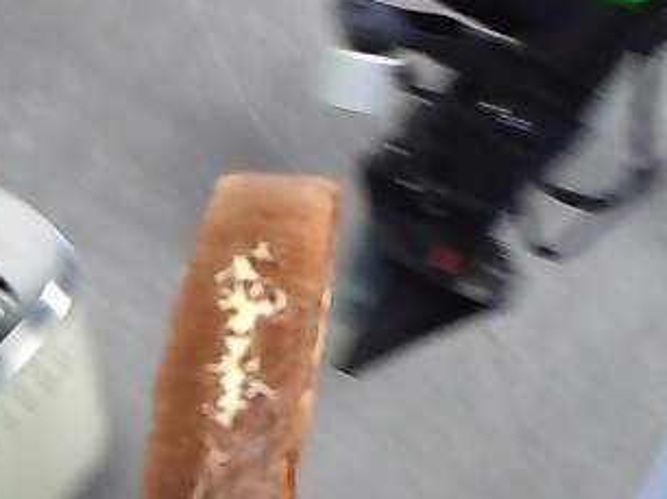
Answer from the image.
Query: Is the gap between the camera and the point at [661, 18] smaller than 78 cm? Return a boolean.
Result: True
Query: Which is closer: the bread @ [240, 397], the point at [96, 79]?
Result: bread @ [240, 397]
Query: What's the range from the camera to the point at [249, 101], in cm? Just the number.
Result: 78.8
